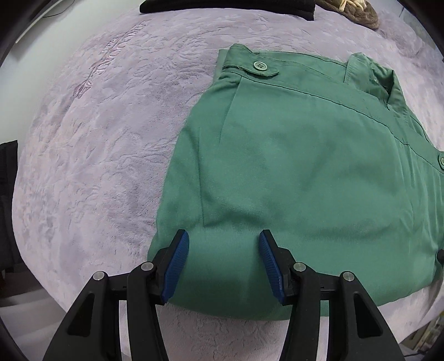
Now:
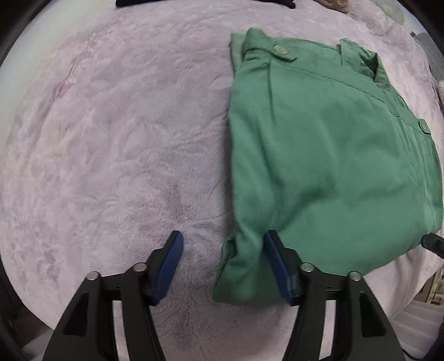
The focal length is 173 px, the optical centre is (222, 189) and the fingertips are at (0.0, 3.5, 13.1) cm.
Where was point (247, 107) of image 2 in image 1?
[193, 127]
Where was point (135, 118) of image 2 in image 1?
[123, 128]
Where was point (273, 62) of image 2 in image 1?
[245, 80]
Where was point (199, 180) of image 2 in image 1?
[154, 186]
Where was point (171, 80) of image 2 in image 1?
[157, 95]
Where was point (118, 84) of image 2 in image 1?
[120, 94]
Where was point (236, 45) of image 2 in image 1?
[220, 62]
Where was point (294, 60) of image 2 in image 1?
[273, 76]
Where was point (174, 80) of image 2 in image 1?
[159, 96]
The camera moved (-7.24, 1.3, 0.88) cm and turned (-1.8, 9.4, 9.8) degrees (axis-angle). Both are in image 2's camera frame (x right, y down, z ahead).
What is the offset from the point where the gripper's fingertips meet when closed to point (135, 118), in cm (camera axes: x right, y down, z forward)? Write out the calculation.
Match in image 1: (123, 128)
Lens distortion: too large to triangulate
Depth by eye ~ 13.6 cm
Right of the camera ~ -8.1 cm
Down from the camera ~ -6.6 cm
Offset = (right, down, depth) - fingertips = (-8.1, -6.6, 13.6) - (0.0, 3.5, 13.1) = (-8.1, -10.1, 0.5) cm
Would the fingertips close on that exact spot? no
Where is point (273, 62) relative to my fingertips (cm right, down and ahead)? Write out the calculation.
Match in image 1: (245, 80)
Lens distortion: too large to triangulate
Depth by eye ~ 15.3 cm
Right of the camera ~ 5.9 cm
Down from the camera ~ -14.6 cm
Offset = (right, down, depth) - fingertips = (5.9, -14.6, 15.3) - (0.0, 3.5, 13.1) = (5.9, -18.1, 2.2) cm
Would the fingertips close on that exact spot? no
